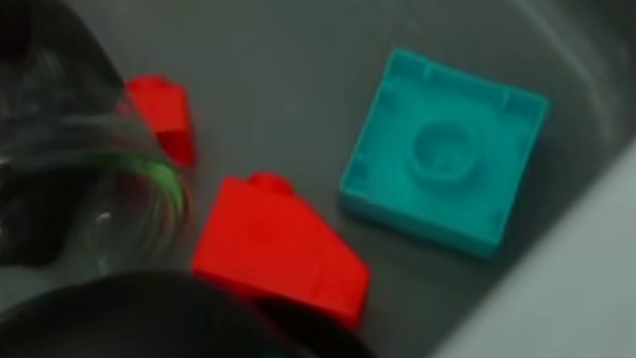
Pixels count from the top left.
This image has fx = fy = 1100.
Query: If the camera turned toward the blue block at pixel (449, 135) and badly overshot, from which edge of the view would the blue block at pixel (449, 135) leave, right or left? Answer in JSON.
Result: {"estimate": "left"}
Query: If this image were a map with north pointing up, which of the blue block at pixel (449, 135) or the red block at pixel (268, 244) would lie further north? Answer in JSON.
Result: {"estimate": "the blue block"}
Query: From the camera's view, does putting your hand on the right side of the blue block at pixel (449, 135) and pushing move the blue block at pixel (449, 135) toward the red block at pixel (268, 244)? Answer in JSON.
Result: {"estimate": "yes"}
